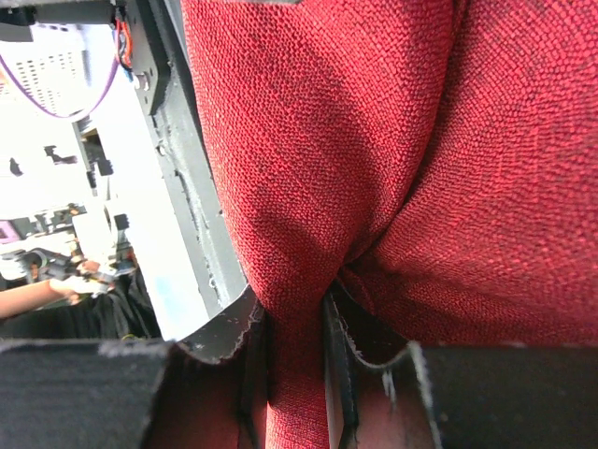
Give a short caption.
Gripper jaws pinching a piece of cloth

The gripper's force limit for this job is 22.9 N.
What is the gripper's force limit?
22.9 N

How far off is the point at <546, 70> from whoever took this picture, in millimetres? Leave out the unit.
70

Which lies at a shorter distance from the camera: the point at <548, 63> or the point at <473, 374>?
point at <473, 374>

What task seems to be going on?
Gripping and handling cloth

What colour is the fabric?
The fabric is red.

